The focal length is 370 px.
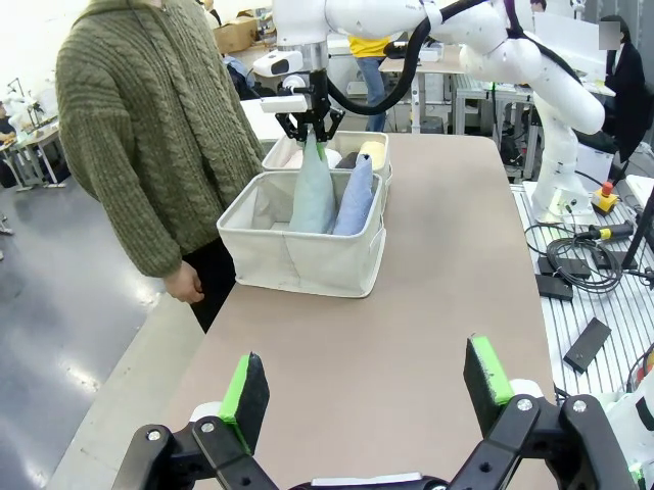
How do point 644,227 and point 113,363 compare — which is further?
point 113,363

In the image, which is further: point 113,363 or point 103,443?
point 113,363

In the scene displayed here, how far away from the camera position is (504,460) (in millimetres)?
70

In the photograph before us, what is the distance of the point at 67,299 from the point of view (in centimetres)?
215.4

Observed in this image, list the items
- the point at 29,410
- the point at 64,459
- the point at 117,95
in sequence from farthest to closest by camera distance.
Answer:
the point at 29,410, the point at 64,459, the point at 117,95

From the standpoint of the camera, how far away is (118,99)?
1.809ft

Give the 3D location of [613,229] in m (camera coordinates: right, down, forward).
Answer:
(0.864, -0.059, 0.866)

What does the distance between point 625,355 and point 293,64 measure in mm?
904

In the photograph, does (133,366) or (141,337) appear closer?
(133,366)

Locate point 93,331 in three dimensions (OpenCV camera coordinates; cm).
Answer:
(-139.2, 49.6, 189.5)

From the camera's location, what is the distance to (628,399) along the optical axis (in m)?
0.434

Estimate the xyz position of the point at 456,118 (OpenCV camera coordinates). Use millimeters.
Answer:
(974, -962, 2507)

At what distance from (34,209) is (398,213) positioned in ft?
14.535

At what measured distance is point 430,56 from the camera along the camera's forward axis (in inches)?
96.43

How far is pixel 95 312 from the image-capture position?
79.48 inches

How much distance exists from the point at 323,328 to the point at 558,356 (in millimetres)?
505

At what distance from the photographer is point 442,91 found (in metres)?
4.354

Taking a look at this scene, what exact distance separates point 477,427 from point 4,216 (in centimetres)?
507.2

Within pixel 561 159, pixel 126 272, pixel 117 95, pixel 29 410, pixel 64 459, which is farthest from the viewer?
pixel 126 272

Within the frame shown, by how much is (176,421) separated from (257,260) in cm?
32.1

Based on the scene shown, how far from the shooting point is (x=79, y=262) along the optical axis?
2.477 metres

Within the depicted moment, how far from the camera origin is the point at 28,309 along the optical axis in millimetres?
2109

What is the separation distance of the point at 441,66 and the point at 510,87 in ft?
1.718
